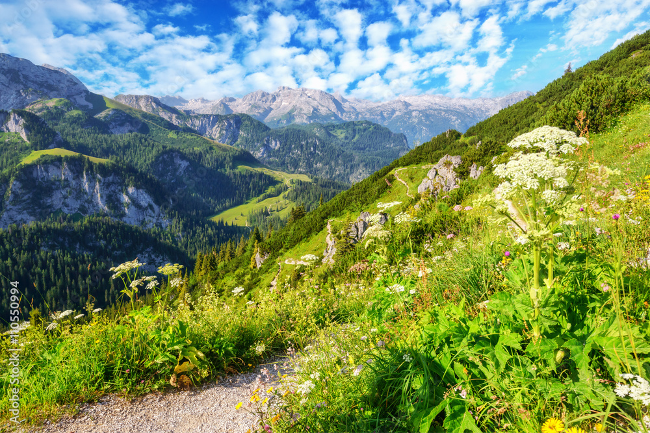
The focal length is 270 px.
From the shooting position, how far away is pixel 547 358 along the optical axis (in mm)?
2490

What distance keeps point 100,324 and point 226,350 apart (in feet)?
8.07

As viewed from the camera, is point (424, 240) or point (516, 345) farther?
point (424, 240)

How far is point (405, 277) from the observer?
5004 millimetres

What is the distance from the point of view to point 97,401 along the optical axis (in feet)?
14.2

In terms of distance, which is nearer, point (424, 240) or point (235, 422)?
point (235, 422)

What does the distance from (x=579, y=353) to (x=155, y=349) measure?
589 centimetres

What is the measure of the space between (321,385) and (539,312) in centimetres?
258

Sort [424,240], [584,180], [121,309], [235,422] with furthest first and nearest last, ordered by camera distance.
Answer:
[424,240]
[121,309]
[584,180]
[235,422]

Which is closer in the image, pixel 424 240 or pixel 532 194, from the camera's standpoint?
pixel 532 194

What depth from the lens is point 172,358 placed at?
4.77 meters

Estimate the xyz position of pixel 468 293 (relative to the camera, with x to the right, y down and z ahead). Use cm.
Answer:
(230, 122, 438)

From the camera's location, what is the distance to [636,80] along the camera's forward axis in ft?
65.2

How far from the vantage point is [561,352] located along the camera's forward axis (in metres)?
2.50

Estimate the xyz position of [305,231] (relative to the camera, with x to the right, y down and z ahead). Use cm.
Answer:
(-409, 308, 5656)

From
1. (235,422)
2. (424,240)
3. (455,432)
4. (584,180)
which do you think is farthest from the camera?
(424,240)

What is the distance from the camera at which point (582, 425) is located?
227 centimetres

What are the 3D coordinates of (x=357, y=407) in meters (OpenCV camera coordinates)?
(0.37, 2.21, 3.17)

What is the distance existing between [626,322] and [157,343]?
21.4 feet

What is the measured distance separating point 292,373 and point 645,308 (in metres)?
4.74

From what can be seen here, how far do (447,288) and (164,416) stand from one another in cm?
491

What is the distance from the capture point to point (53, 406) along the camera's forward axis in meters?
4.01

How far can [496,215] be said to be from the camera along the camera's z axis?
23.6ft
